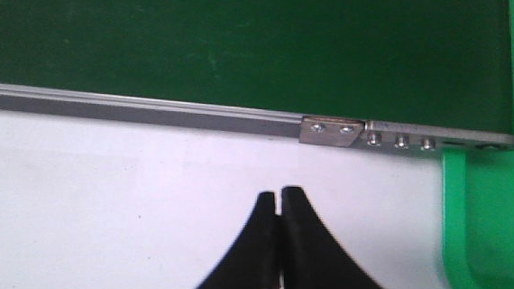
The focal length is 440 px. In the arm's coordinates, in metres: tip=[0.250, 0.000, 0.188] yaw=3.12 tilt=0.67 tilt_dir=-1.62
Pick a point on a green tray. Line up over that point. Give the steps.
Green tray: pixel (505, 205)
Where the gripper would land: (283, 234)
Gap right in the image ≈ 0.144 m
Gap up in the image ≈ 0.017 m
Image right, in the arm's axes = (cos(yaw), sin(yaw)) = (cos(3.12), sin(3.12)) = (-1.000, 0.022)
Image up, in the arm's axes = (-sin(yaw), cos(yaw)) = (-0.022, -1.000)
Move = gap right × image right + gap up × image up = 0.144 × (-1.000, 0.022) + 0.017 × (-0.022, -1.000) = (-0.144, -0.014) m
Goal = tip + move = (0.250, 0.000) + (-0.144, -0.014) = (0.106, -0.014) m
Distance to move = √((-0.144)² + (-0.014)²) = 0.145 m
Already lined up (within 0.02 m)? 0.145 ≥ 0.02, so no
